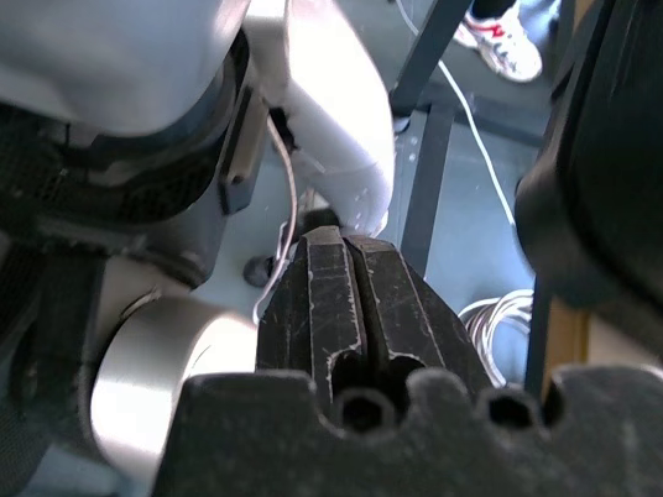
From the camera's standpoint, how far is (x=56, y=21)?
0.339ft

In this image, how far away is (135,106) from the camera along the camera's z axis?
0.456ft

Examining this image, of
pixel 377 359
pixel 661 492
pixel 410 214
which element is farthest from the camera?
pixel 410 214

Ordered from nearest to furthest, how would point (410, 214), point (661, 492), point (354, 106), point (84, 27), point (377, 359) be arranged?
point (661, 492) → point (377, 359) → point (84, 27) → point (354, 106) → point (410, 214)

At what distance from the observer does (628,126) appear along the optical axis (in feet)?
0.399

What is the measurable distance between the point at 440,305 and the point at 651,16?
0.348 ft

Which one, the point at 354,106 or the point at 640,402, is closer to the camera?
the point at 640,402

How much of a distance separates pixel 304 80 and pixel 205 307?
0.564ft

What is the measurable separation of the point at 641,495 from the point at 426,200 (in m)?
1.015

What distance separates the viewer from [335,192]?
0.503m

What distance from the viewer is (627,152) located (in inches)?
4.78

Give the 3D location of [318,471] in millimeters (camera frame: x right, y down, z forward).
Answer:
(-1, 22, 50)

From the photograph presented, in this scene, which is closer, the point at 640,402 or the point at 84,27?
the point at 640,402

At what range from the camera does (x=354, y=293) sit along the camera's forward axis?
7.4 cm

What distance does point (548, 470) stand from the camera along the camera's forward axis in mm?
50

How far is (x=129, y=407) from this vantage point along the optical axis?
225mm

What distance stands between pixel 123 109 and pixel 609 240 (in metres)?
0.136

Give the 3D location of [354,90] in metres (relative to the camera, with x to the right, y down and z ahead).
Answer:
(0.019, -0.129, 0.399)

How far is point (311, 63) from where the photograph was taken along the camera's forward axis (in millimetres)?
334

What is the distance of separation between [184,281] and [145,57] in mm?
174

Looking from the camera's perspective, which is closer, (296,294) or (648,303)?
(296,294)

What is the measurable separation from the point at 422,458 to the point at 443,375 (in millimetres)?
13

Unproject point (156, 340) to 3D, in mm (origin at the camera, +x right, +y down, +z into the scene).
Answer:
(-83, 44, 233)
